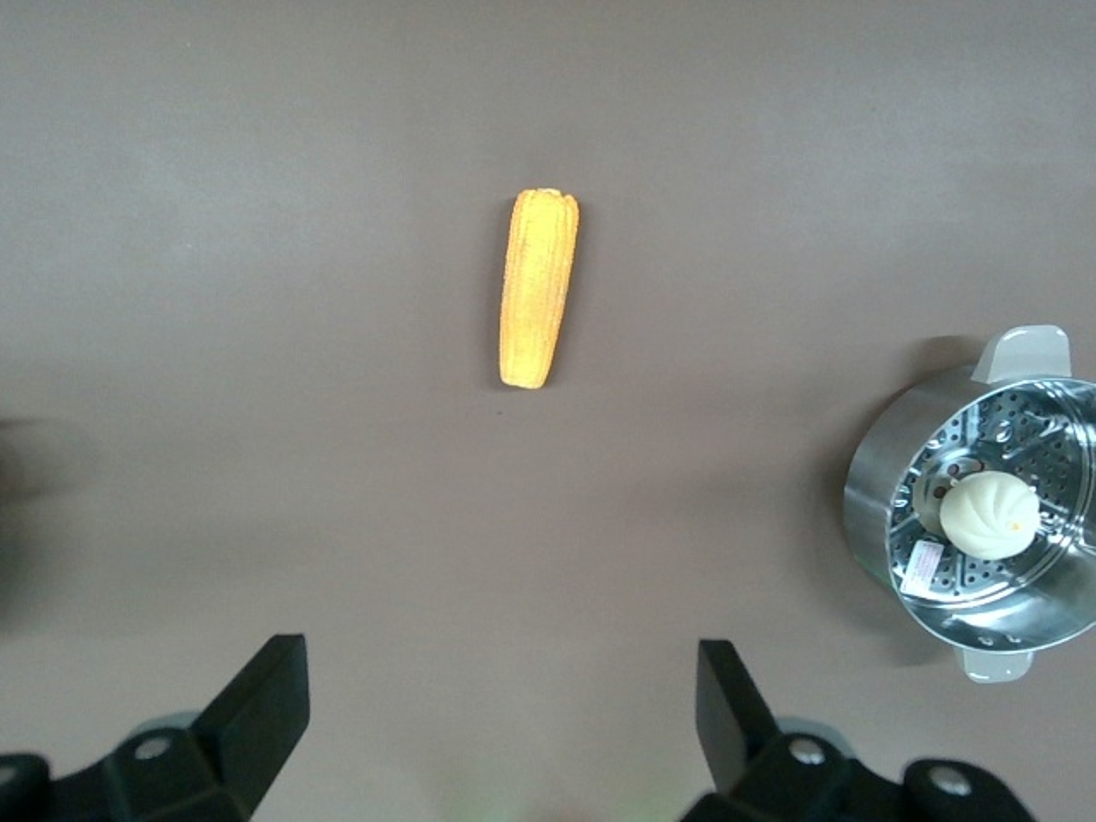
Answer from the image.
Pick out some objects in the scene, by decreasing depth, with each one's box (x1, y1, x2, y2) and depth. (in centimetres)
- metal steamer pot: [844, 325, 1096, 683], 57.6 cm
- white garlic bulb: [940, 471, 1039, 560], 56.5 cm
- yellow corn cob: [500, 188, 579, 389], 49.6 cm

